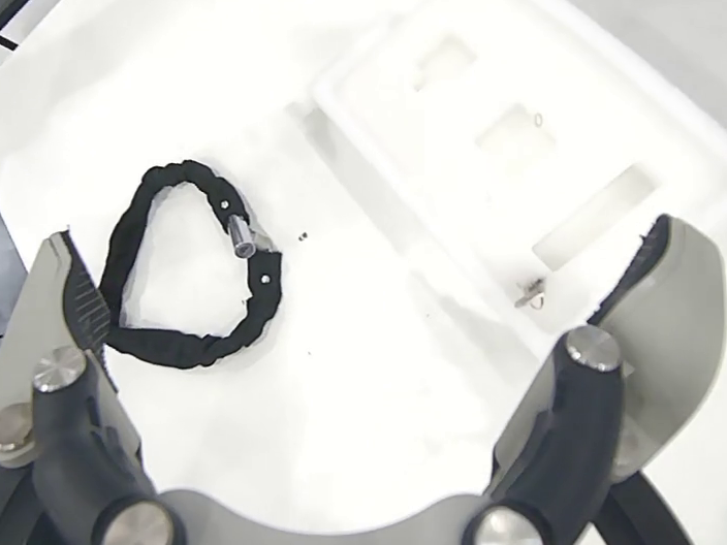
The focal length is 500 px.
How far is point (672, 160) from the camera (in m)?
0.347
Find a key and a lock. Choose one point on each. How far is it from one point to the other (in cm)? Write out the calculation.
Key: at (529, 293), depth ≈ 36.2 cm
Lock: at (175, 343), depth ≈ 47.1 cm
Gap in the image plane ≈ 30.6 cm
Depth gap = 47.1 − 36.2 = 10.9 cm
Straight-line distance = √(gap in the image plane² + depth gap²) = √(30.6² + 10.9²) = 32.5 cm
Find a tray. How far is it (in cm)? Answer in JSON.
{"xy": [628, 94], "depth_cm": 36.4}
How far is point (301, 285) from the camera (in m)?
0.457
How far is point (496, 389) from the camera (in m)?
0.388
